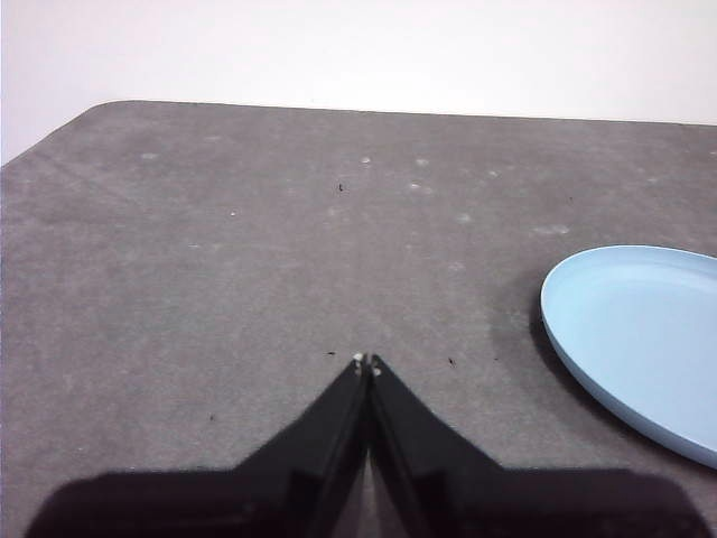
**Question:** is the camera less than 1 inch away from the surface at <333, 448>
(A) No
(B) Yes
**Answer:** A

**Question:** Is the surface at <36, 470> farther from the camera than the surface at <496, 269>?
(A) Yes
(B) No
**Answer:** B

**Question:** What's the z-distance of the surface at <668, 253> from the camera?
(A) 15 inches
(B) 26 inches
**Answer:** A

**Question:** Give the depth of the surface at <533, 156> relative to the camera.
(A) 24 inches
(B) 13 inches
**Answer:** A

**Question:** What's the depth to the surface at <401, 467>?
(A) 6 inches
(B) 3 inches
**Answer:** B

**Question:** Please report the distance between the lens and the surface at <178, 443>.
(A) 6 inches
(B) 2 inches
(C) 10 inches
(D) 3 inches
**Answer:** C

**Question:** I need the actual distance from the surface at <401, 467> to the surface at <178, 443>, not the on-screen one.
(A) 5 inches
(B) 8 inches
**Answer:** B

